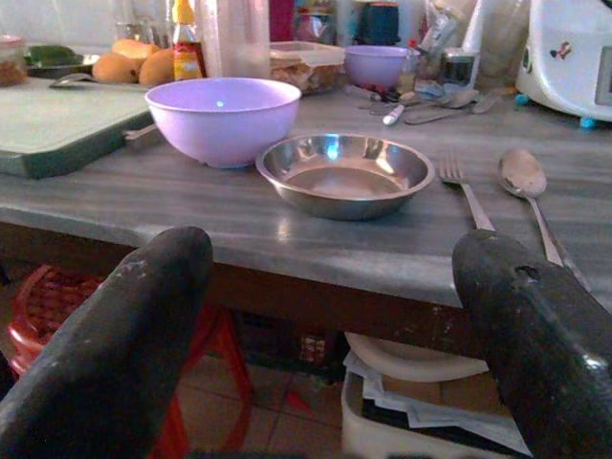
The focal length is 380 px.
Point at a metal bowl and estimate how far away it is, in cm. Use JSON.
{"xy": [335, 176], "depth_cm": 34.4}
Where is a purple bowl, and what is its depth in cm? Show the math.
Location: (220, 121)
Edges: (157, 125), (294, 119)
Size in pixels = sqrt((294 - 157)^2 + (125 - 119)^2) = 137 px
Actual size: about 12.1 cm
Distance = focal length * actual size / size in pixels = 380 * 12.1 / 137 = 33.6 cm
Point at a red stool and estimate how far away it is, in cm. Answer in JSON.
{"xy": [48, 296], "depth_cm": 55.6}
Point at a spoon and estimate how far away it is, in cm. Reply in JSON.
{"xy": [521, 177], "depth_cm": 33.4}
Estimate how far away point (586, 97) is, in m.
0.513
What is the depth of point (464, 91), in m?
0.649
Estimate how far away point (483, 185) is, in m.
0.349
